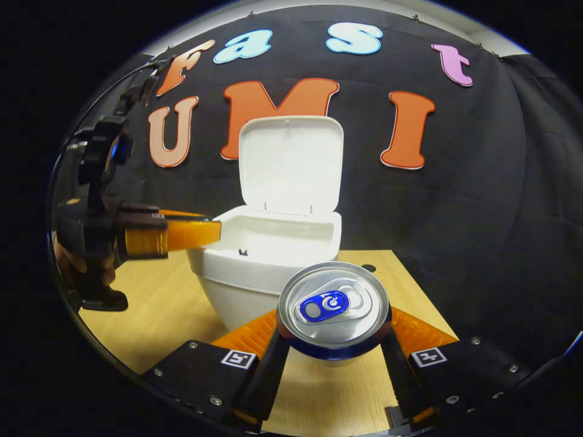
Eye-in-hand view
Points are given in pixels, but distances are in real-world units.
- What's the distance between the spot at (294, 117) and the spot at (243, 158)?
- Around 12.6 cm.
- what's the gap in depth from the spot at (212, 284) to the spot at (294, 117)
- The spot at (294, 117) is farther by 5.3 cm.
- So how far is the spot at (253, 358) from the spot at (212, 284)?
- They're about 18.3 cm apart.
- Need depth of the spot at (361, 233) from the camera.
- The spot at (361, 233) sits about 65.7 cm away.
- Would the spot at (243, 158) be more than 68 cm from the camera in this shot? Yes or no?
- No.
- Distance of the spot at (426, 172) from the lens?
- It's roughly 49.2 cm from the lens.
- Please tell me the depth of the spot at (253, 358) as seen from the camera.
- 6.6 cm or so.
- Can you tell how far the spot at (259, 266) is from the camera?
- Roughly 18.6 cm from the viewpoint.
